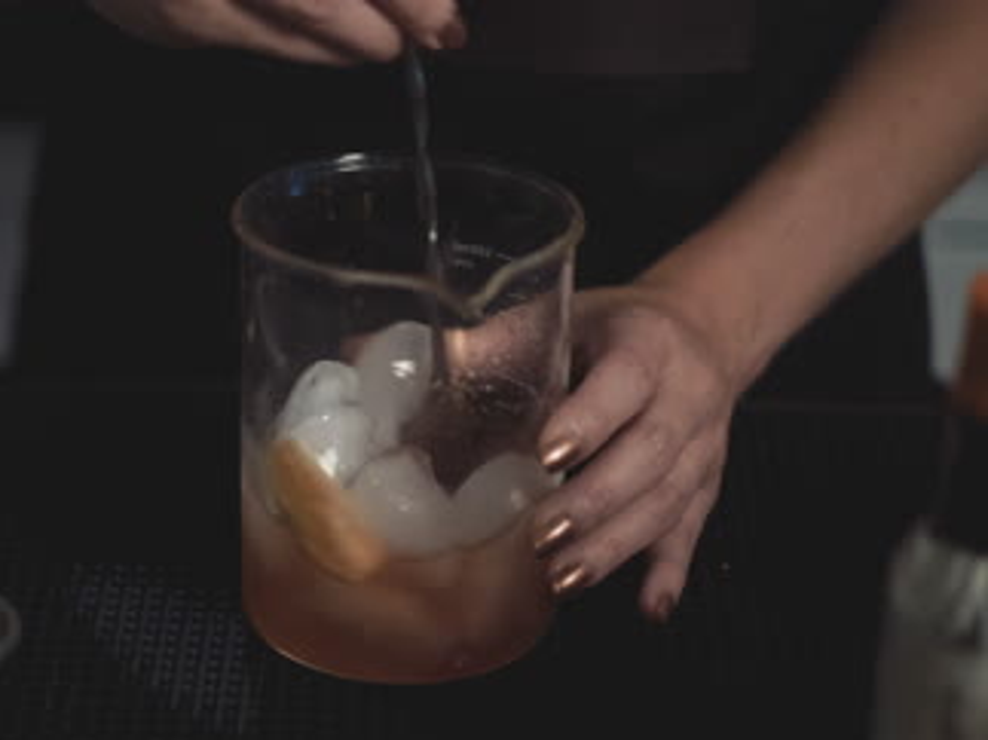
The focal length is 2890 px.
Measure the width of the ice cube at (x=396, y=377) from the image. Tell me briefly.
In reality, the ice cube at (x=396, y=377) is 0.8 in wide.
